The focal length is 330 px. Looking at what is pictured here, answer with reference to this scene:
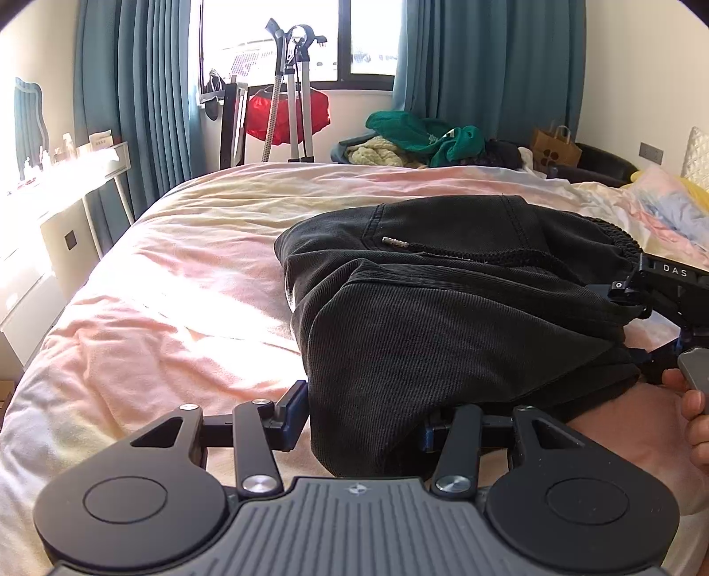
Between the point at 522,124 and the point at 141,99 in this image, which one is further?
the point at 522,124

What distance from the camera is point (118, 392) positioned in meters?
0.202

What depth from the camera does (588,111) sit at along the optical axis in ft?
4.931

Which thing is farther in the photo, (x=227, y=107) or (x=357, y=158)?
(x=357, y=158)

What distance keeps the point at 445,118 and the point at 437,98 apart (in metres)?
0.130

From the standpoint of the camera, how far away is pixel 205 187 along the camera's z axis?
0.569m

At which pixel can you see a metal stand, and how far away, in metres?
(292, 118), 1.198 metres

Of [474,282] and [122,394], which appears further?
[122,394]

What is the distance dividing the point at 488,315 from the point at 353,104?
1.850 metres

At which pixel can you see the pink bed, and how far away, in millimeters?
(186, 288), 325 millimeters

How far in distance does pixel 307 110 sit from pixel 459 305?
118.5 cm

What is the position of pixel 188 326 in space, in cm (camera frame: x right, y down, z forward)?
(-15.4, 1.7, 27.2)

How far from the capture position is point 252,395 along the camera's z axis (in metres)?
0.220

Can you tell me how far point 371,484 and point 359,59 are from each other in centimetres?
205.4

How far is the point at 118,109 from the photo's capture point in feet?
4.003

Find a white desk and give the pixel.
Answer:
(53, 186)

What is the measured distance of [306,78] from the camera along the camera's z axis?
98.9 cm

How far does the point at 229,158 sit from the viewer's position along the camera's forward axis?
943mm

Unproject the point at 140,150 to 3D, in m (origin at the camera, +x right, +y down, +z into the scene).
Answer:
(-1.203, -0.866, 1.371)

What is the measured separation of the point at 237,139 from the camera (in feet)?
3.388
